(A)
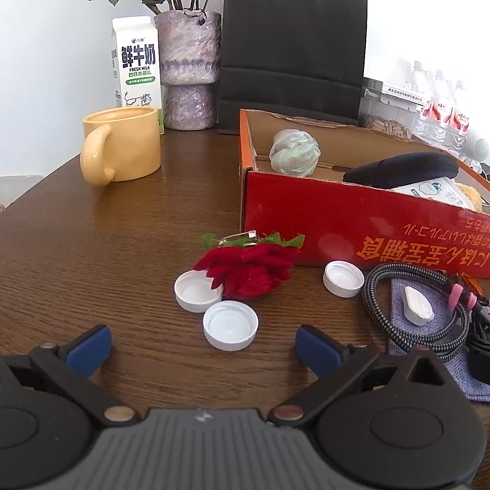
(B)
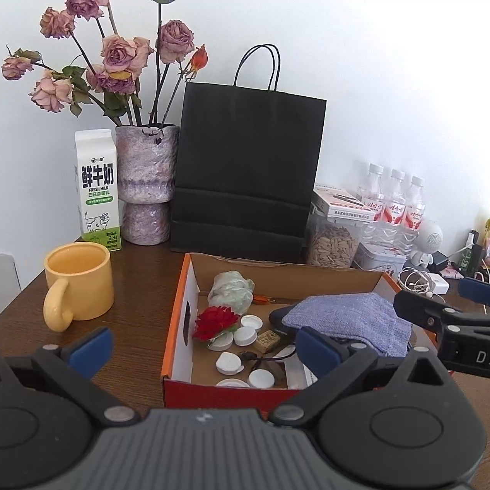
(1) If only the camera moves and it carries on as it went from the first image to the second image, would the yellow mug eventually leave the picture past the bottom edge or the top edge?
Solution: the bottom edge
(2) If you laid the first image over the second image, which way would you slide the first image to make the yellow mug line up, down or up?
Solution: down
